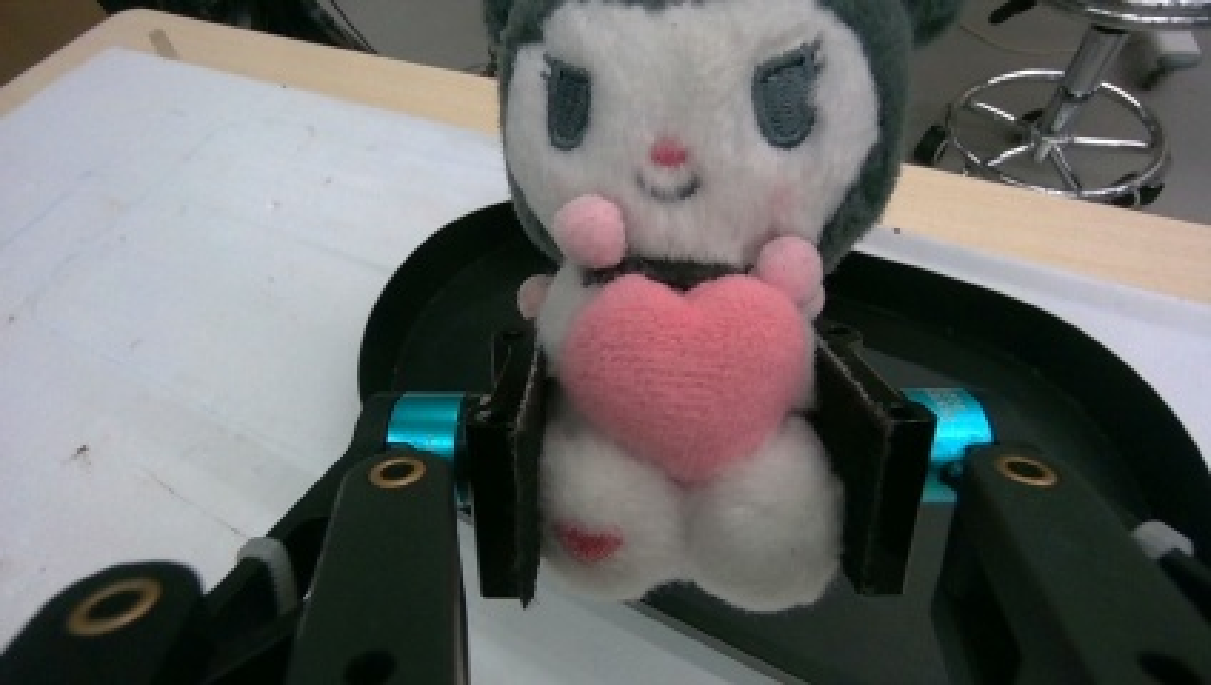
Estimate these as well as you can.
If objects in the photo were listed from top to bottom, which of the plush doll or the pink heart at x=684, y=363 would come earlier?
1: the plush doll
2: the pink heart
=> 1
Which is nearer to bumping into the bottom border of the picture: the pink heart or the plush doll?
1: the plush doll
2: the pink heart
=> 2
